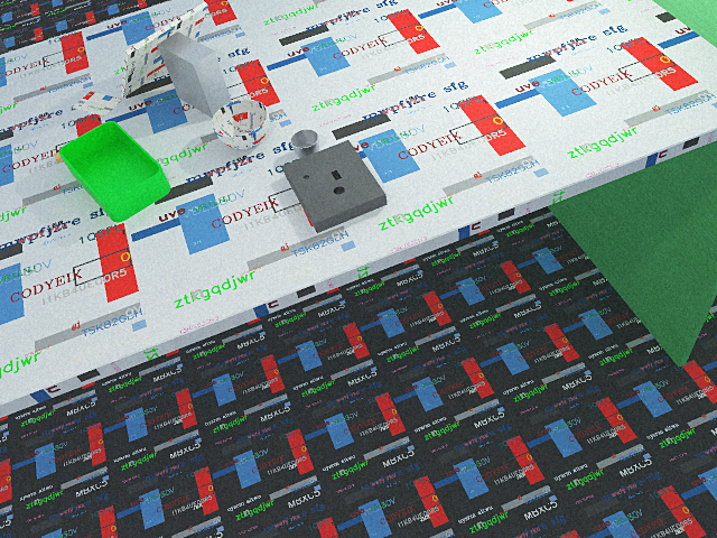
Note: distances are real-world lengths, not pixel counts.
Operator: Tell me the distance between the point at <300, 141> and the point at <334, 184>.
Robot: around 14 centimeters
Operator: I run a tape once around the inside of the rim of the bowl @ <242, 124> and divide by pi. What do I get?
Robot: around 9 centimeters
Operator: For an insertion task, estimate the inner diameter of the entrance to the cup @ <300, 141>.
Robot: around 4 centimeters
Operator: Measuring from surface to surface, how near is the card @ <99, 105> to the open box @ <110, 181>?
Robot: around 9 centimeters
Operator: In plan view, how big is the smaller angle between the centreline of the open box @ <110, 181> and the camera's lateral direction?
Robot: around 50°
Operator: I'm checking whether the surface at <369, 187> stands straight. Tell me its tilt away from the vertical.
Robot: around 90°
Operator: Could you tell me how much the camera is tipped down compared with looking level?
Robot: around 51°
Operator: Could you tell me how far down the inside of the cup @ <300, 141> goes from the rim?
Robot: around 3 centimeters
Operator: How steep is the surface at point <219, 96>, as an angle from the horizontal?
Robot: around 90°
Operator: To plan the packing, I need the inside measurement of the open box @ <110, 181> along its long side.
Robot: around 19 centimeters
